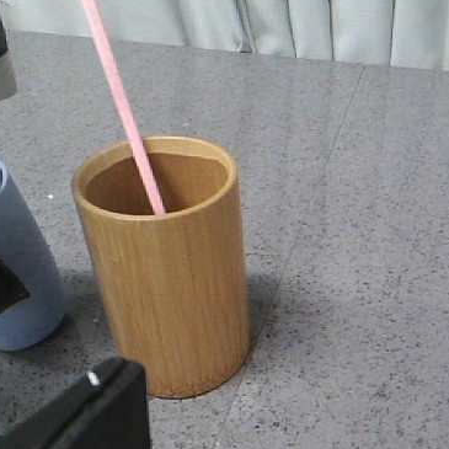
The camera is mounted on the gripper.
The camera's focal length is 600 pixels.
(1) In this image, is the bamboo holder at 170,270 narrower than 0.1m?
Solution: yes
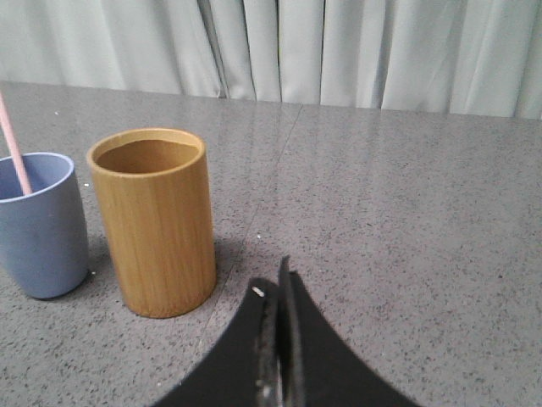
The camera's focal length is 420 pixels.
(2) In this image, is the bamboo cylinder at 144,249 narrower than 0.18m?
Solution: yes
